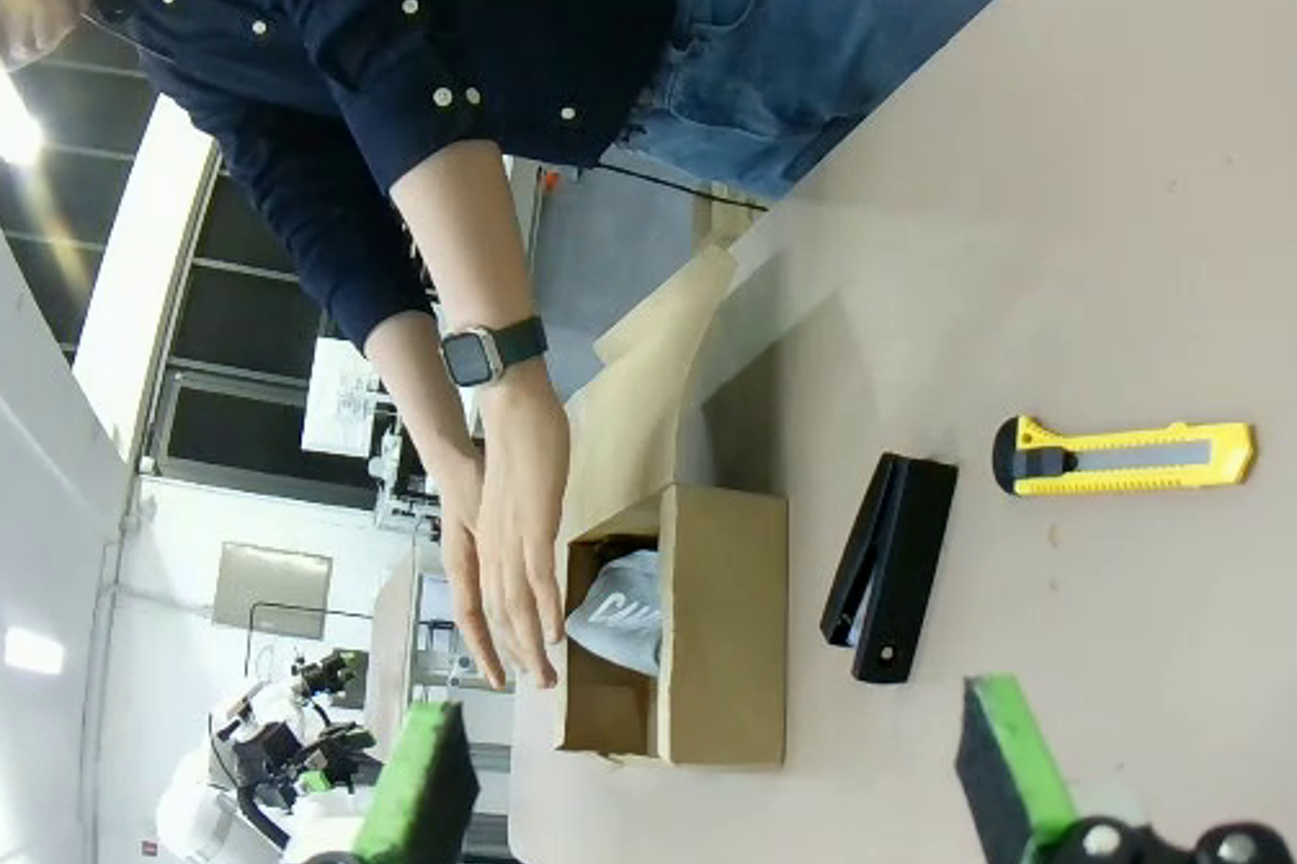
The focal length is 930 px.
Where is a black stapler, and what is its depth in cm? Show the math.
Pixel: (885, 576)
Edges: (857, 676), (914, 459)
Span in the image = sqrt((914 - 857)**2 + (676 - 459)**2) = 224 px
Actual span ~ 11.8 cm
Distance = focal length * actual span / span in the image = 930 * 11.8 / 224 = 49.0 cm
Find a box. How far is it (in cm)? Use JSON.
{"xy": [712, 705], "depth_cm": 57.4}
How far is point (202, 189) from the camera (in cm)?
615.7
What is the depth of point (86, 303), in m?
5.259
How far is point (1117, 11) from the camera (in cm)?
39.0
